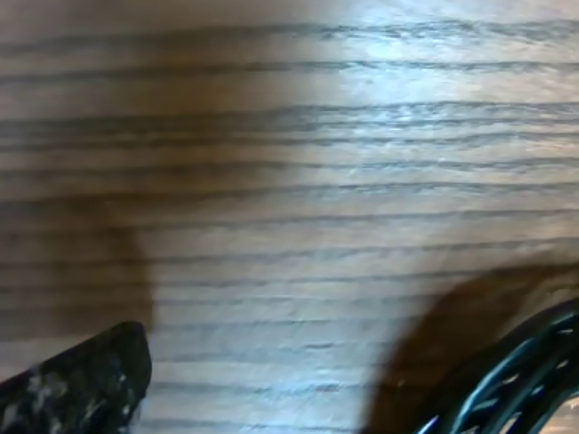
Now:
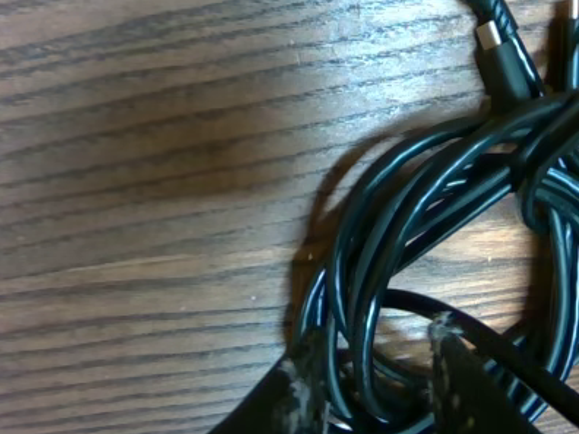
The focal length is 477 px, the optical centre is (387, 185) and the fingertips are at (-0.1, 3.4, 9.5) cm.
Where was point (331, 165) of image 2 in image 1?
[438, 293]
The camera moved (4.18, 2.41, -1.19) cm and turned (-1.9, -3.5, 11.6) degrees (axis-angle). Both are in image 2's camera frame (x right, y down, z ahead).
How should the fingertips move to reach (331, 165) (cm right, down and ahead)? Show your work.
Same point in image 1: (438, 293)
Lens distortion: small
Corrected for the turn = (438, 293) rotated by (1.9, 3.5, -11.6) degrees = (486, 262)
Parallax in x = 486 - 331 = 155 px
Pixels from centre = 486 - 387 = 99 px
Depth = (focal length * move right - pixels from centre * move ahead) / parallax = (477 * 4.18 - 99 * (-1.19)) / 155 = (1993.86 - (-117.81)) / 155 = 2111.67 / 155 = 13.6 cm
Right of the camera = (x - centre x) * depth / focal length = (331 - 387) * 13.6 / 477 = -1.6 cm
Down from the camera = (y - centre y) * depth / focal length = (165 - 185) * 13.6 / 477 = -0.6 cm
Offset = (right, down, depth) - fingertips = (-1.6, -0.6, 13.6) - (-0.1, 3.4, 9.5) = (-1.5, -4.0, 4.1) cm
Between the fingers? no
